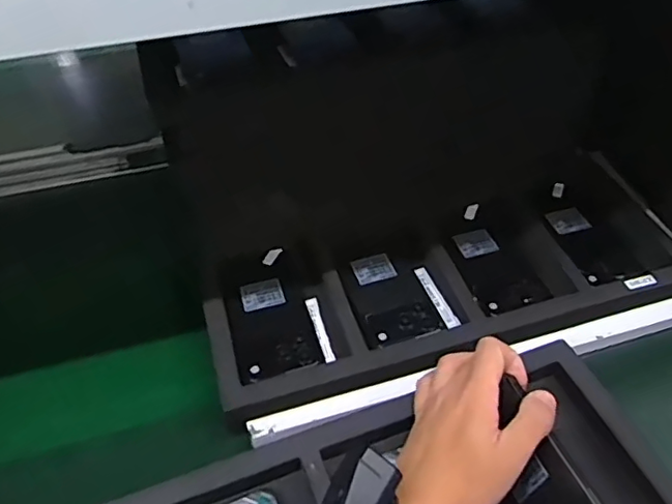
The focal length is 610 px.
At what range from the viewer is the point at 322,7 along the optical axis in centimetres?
37.3

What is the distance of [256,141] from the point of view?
2.215 ft

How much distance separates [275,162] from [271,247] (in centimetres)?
9.8

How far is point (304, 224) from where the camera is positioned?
68.5cm

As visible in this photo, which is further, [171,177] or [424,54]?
[424,54]

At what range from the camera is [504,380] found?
0.443m

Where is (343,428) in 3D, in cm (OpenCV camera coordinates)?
(0.6, 14.3, 48.7)

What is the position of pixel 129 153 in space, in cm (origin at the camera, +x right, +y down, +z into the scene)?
(-29.8, -14.2, 89.2)

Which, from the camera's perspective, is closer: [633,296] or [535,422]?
[535,422]

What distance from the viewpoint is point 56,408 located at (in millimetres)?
584

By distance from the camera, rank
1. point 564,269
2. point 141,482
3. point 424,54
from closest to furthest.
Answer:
point 141,482, point 564,269, point 424,54

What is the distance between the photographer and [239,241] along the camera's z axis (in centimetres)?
65.1

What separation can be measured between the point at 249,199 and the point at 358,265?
5.53 inches

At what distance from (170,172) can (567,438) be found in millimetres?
449

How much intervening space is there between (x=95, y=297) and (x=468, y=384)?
56.2 centimetres

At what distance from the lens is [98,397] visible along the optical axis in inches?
23.42

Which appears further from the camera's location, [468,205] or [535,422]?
[468,205]

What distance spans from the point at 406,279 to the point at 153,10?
1.207 feet

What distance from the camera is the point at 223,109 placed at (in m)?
0.652

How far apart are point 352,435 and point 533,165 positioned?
0.428 m

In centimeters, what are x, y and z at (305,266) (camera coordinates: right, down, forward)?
(-3.2, 1.6, 65.2)

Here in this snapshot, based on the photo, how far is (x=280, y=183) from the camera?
682 mm

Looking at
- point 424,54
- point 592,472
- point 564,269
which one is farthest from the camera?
point 424,54
